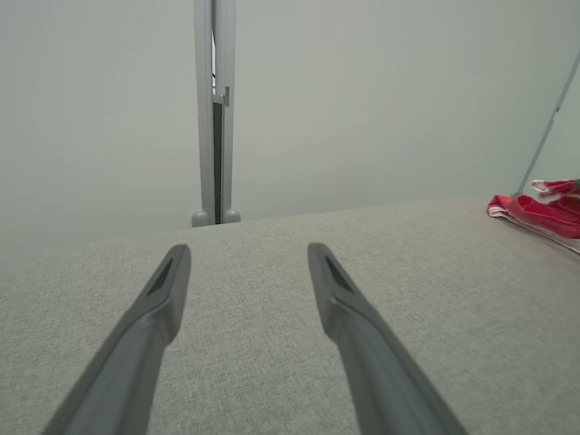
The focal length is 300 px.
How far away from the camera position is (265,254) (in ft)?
0.99

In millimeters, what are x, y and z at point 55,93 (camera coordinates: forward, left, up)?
(469, 400, 214)

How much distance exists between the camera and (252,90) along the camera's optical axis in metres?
0.61

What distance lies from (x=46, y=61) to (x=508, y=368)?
693mm

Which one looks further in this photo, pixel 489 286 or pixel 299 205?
pixel 299 205

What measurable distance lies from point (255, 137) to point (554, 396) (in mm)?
599

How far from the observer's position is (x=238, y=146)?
64.9cm

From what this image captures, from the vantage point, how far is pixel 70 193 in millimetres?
541

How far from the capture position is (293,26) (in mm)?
591

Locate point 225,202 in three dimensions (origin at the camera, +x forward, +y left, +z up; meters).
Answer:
(0.700, 0.153, 0.035)

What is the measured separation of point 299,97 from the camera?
0.66m

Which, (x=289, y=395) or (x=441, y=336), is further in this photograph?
(x=441, y=336)

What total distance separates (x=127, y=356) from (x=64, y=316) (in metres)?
0.20

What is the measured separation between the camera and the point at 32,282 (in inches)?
9.04

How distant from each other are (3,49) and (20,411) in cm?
55.5

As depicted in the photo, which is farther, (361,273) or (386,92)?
(386,92)

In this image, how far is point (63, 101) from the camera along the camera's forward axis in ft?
1.57

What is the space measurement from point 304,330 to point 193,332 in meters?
0.08

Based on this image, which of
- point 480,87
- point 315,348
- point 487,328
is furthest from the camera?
point 480,87

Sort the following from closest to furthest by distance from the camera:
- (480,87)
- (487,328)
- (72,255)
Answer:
(487,328) < (72,255) < (480,87)

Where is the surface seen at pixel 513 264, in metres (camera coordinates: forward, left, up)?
(0.328, -0.234, -0.049)

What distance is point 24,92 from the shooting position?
44.8cm

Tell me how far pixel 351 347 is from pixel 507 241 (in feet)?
1.31
